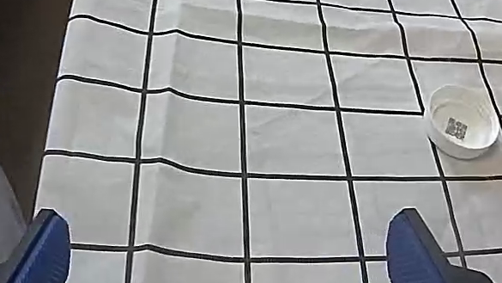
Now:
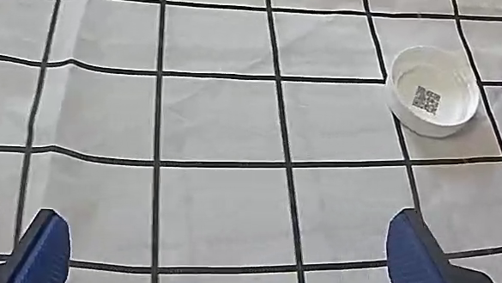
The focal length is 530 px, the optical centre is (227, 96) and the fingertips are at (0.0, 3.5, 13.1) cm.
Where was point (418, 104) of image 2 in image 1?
[450, 132]
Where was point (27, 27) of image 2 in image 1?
[127, 58]
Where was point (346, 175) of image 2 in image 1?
[395, 188]
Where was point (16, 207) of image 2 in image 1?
[130, 208]
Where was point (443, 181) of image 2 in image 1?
[471, 193]
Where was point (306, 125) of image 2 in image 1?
[362, 147]
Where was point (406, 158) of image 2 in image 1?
[441, 175]
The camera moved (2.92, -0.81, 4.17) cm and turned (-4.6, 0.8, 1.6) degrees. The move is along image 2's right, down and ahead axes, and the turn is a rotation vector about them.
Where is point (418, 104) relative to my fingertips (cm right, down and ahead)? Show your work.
Match in image 1: (450, 132)
Lens distortion: too large to triangulate
Estimated depth ≈ 20.7 cm
Right of the camera ≈ 7.8 cm
Down from the camera ≈ 0.3 cm
Offset = (right, down, depth) − fingertips = (7.8, 0.3, 20.7) − (0.0, 3.5, 13.1) = (7.8, -3.2, 7.6) cm
Between the fingers? no
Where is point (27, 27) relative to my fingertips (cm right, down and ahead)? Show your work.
Match in image 1: (127, 58)
Lens distortion: too large to triangulate
Estimated depth ≈ 20.5 cm
Right of the camera ≈ -8.2 cm
Down from the camera ≈ -2.8 cm
Offset = (right, down, depth) − fingertips = (-8.2, -2.8, 20.5) − (0.0, 3.5, 13.1) = (-8.2, -6.3, 7.4) cm
Between the fingers? no
